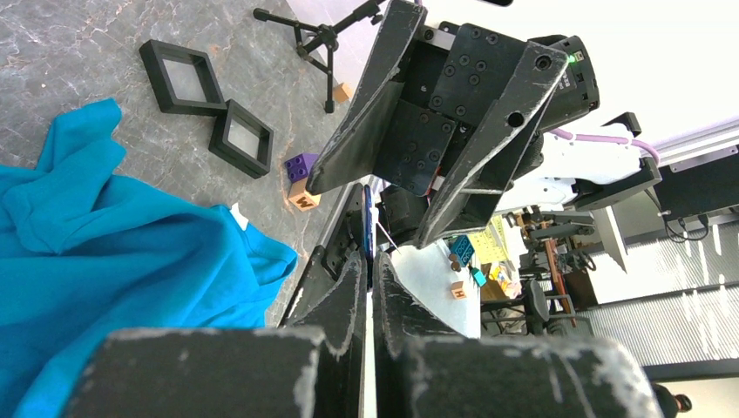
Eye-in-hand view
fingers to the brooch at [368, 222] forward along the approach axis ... 0.005 m
